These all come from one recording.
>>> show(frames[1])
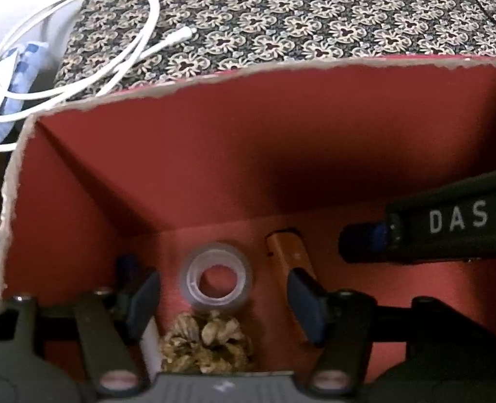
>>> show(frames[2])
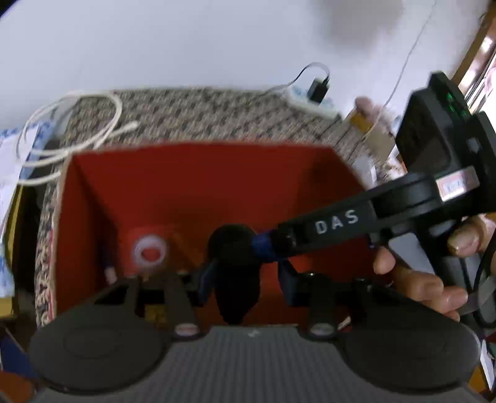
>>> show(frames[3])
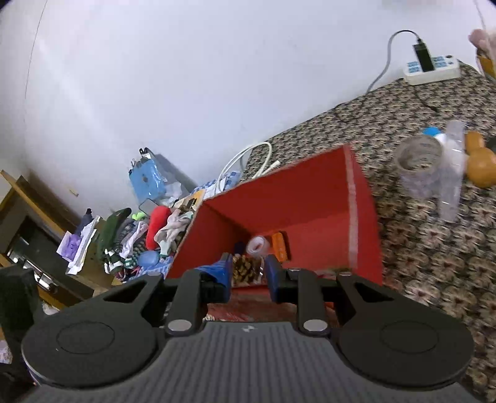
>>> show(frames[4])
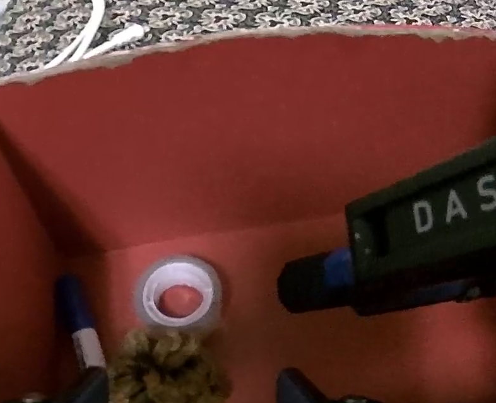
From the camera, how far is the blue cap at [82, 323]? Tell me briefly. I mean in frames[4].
0.219 metres, roughly.
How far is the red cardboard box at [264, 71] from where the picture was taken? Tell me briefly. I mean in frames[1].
Somewhere near 0.136 metres.
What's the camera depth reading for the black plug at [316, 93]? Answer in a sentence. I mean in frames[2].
The depth is 0.578 metres.
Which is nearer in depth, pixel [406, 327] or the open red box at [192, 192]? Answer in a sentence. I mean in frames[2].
Pretty sure it's pixel [406, 327].
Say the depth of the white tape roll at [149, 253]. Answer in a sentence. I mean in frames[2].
It's roughly 0.244 metres from the lens.
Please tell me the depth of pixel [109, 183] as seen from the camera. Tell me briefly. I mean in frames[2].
0.188 metres.
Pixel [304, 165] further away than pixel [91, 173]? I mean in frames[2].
yes
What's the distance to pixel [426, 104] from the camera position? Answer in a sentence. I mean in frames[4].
The camera is 0.214 metres from pixel [426, 104].
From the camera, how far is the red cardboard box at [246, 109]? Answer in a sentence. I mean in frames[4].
It's about 0.198 metres away.
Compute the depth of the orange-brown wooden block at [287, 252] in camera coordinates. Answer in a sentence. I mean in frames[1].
The orange-brown wooden block at [287, 252] sits about 0.221 metres away.
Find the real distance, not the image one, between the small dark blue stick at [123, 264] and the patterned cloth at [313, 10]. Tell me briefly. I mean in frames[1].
Roughly 0.340 metres.
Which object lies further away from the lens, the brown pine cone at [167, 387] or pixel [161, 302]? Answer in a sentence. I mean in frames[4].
I'd go with pixel [161, 302].
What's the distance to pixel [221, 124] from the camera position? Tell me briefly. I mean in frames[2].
0.461 metres from the camera.
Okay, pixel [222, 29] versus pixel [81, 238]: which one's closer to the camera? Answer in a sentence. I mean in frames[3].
The closer one is pixel [222, 29].
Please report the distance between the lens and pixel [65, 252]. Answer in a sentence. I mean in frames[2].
It's 0.117 metres away.
